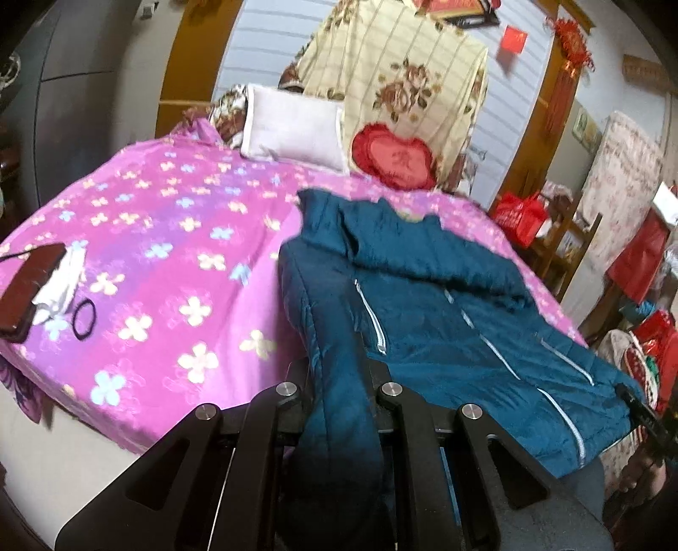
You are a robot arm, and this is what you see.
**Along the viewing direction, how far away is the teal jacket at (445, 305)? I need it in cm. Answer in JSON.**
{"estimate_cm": 32.9}

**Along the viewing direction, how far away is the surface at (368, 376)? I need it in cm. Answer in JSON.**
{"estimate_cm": 8.7}

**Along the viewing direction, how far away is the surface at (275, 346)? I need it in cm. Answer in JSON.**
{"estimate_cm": 25.3}

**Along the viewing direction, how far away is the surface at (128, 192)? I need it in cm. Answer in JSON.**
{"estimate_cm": 39.5}

